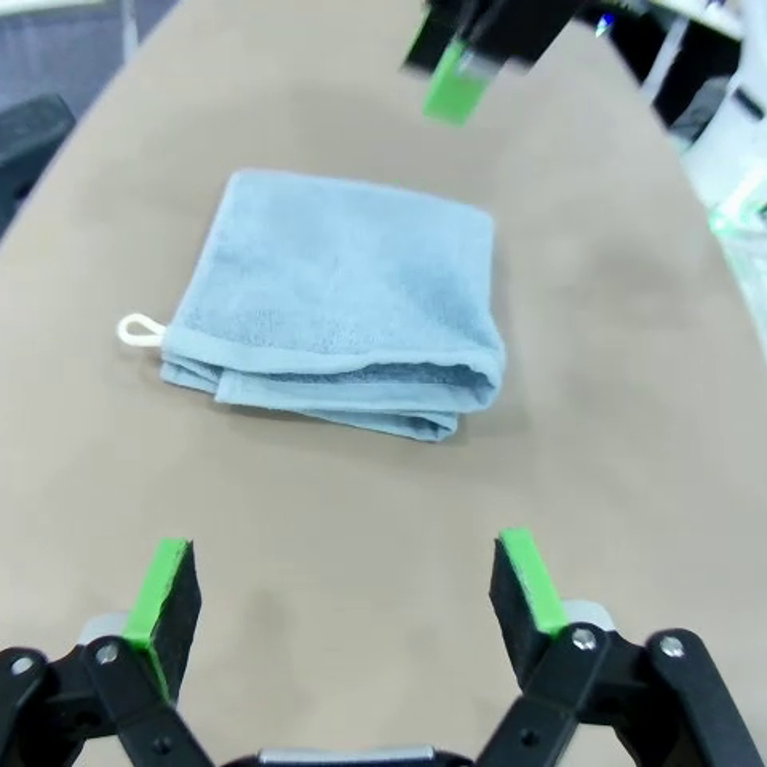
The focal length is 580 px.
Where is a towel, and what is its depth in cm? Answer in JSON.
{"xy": [336, 304], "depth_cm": 35.5}
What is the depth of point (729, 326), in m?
0.392
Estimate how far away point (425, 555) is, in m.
0.281
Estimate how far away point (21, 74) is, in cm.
208.7
